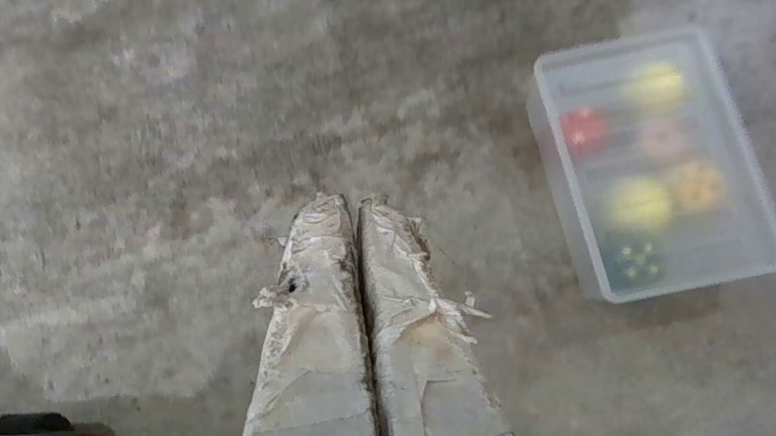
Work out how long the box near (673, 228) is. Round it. The physical length of the box near (673, 228) comes to roughly 27 cm.
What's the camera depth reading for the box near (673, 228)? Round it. The distance between the lens and the box near (673, 228) is 58 cm.
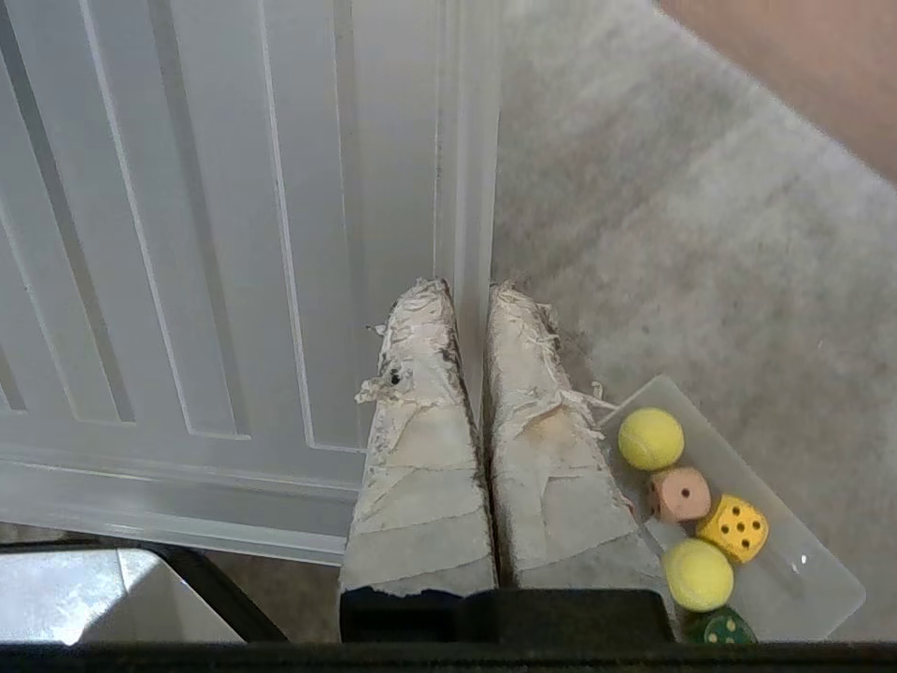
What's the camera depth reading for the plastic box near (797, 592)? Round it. The distance between the lens and the plastic box near (797, 592) is 57 cm.
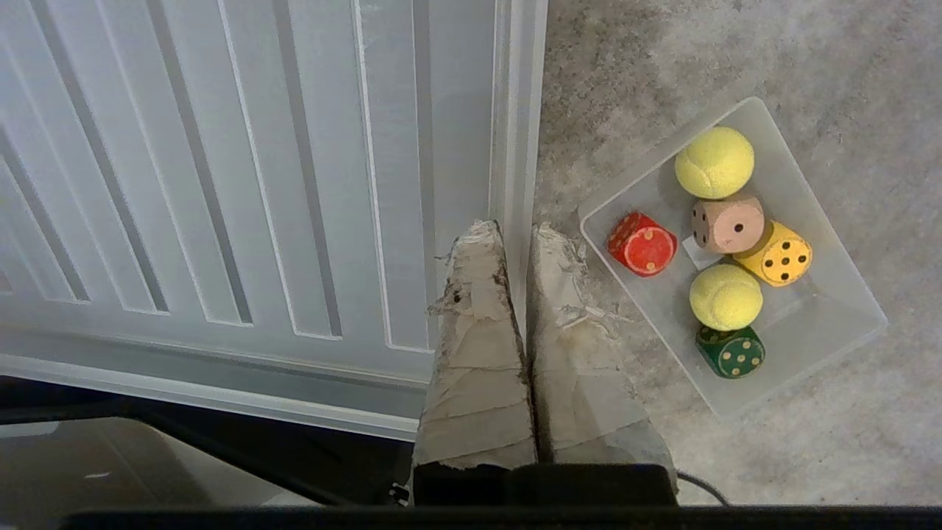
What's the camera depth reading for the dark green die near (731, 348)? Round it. The distance between the lens and the dark green die near (731, 348) is 47 cm.
